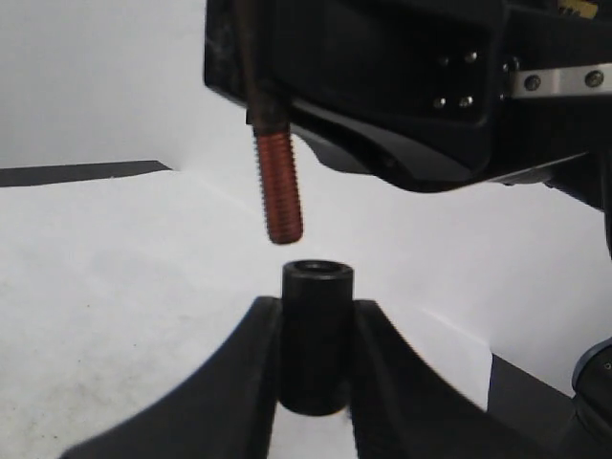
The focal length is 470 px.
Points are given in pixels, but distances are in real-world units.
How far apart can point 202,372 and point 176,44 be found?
81.0 centimetres

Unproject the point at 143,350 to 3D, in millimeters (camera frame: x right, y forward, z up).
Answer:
(-140, 409, -122)

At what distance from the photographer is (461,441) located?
6.2 cm

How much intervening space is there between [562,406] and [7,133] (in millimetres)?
1101

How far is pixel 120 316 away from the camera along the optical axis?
1.438 feet

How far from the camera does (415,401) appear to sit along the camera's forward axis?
7.3 centimetres

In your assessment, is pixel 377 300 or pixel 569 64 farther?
pixel 377 300

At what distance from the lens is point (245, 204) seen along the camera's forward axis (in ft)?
2.71

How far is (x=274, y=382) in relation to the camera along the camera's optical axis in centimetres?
10.6

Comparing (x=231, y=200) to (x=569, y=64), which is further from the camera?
(x=231, y=200)

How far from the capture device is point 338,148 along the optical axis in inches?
5.68

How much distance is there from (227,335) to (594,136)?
0.40 m

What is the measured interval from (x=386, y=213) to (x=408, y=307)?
14.5 centimetres

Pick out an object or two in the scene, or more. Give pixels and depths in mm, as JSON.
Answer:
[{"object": "sleeve", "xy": [317, 286], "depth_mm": 107}, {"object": "bolt", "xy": [278, 182], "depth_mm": 110}]

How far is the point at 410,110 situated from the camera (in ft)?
0.41

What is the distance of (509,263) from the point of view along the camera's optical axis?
67.1 cm

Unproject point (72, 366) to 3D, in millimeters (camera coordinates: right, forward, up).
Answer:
(-179, 364, -120)

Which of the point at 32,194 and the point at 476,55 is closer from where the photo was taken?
the point at 476,55
